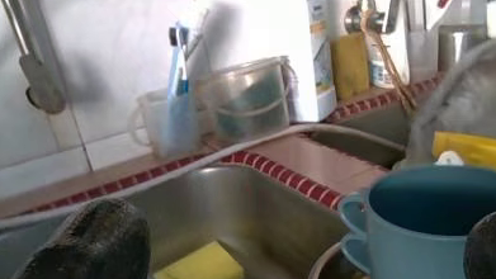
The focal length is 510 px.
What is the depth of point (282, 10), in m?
0.644
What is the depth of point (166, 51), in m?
0.657
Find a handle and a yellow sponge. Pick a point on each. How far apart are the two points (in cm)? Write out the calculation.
Handle: pixel (354, 245), depth ≈ 31.3 cm
Yellow sponge: pixel (208, 273), depth ≈ 62.2 cm
Difference in the image plane ≈ 14.5 cm
Depth difference = 62.2 − 31.3 = 30.9 cm
Straight-line distance = √(difference in the image plane² + depth difference²) = √(14.5² + 30.9²) = 34.1 cm
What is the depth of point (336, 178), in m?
0.524
